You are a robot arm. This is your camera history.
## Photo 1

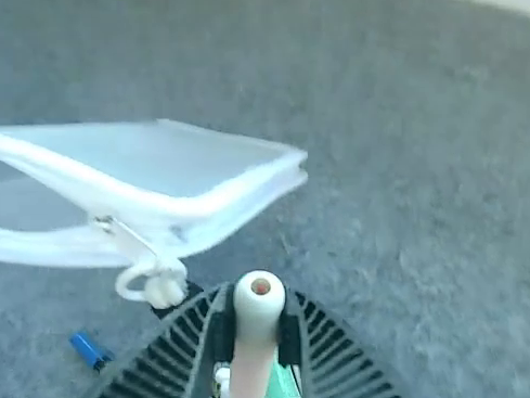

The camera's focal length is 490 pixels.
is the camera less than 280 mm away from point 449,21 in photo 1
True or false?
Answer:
false
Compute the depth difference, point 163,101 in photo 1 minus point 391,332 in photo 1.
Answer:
~150 mm
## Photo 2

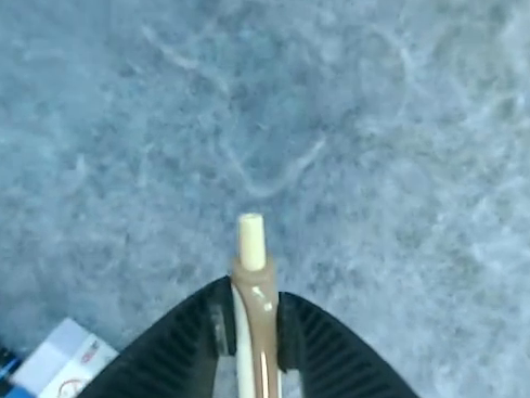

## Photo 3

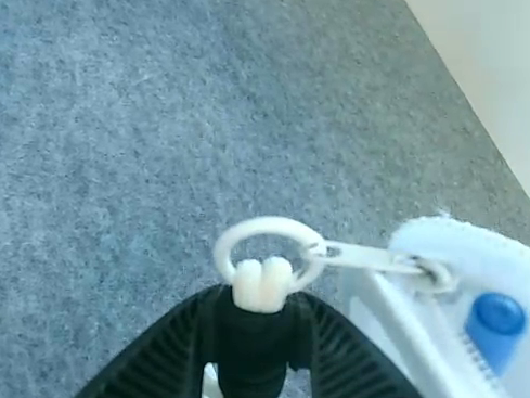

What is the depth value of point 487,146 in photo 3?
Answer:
~514 mm
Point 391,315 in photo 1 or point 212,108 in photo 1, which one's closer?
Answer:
point 391,315 in photo 1
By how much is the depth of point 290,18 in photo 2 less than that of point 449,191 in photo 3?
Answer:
301 mm
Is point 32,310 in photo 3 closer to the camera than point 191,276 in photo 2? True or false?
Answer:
false
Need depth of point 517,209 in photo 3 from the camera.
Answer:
~473 mm
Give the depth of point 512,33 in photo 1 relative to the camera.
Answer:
~426 mm
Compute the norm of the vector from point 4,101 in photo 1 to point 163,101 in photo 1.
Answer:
~151 mm
